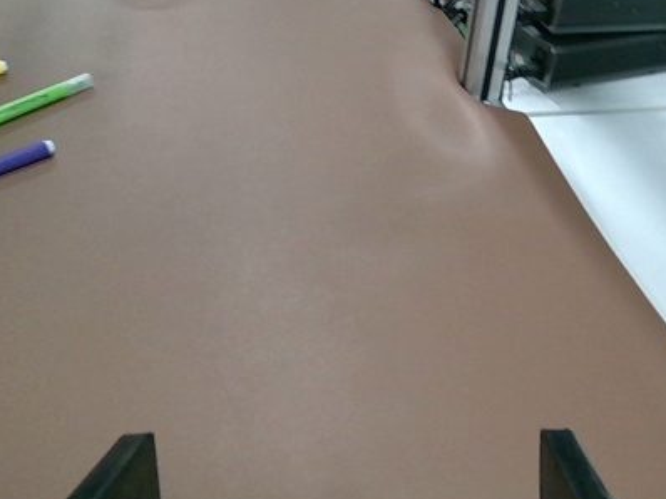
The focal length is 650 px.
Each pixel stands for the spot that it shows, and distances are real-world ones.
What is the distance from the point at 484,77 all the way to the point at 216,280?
15.40 inches

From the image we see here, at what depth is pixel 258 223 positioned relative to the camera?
568 mm

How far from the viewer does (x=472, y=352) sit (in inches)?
18.42

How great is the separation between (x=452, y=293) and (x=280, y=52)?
44.4cm

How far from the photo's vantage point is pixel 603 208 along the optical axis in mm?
607

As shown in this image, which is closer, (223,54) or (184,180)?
(184,180)

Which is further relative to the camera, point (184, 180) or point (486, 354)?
point (184, 180)

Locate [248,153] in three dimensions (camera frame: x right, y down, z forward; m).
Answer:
(-0.082, -0.096, 0.646)

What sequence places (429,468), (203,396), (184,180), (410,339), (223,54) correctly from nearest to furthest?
(429,468), (203,396), (410,339), (184,180), (223,54)

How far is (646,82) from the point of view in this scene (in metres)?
0.80

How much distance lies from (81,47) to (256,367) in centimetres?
54.1

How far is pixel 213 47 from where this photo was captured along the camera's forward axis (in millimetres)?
817

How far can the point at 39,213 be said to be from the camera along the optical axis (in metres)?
0.57

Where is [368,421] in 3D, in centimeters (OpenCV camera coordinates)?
(2.4, 11.0, 42.6)

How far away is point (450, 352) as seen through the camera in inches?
18.42

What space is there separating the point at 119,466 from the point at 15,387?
1.146 ft

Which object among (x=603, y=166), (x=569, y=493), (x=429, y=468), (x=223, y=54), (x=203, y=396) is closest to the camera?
(x=569, y=493)

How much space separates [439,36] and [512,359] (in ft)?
1.81

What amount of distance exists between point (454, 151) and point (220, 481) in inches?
15.74

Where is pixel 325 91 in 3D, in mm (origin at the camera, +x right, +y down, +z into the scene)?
(-8, -183, 742)

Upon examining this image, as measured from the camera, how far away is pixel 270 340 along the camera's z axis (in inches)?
18.70

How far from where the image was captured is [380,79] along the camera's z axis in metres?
0.77

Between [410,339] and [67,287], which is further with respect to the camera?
[67,287]
